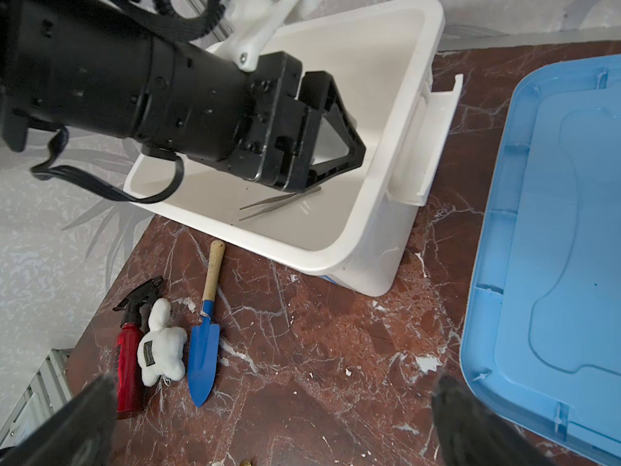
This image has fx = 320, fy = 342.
Operator: In a mirror-image copy of this picture, where would the blue lid be relative to the white plush: left or right?
a. left b. right
Robot: a. left
Operator: Which piece, right or left, would the blue lid land in if the picture were sliced top to bottom at a point between the white plush and the blue lid?
a. left b. right
Robot: b. right
Operator: If the white plush is ranked as less distant from the camera than the blue lid, is that ranking correct or wrong?
a. wrong b. correct
Robot: a. wrong
Operator: Applying a synthetic depth-of-field filter focused right near the lens, which would lose more detail, the blue lid or the white plush?
a. the white plush b. the blue lid
Robot: a. the white plush
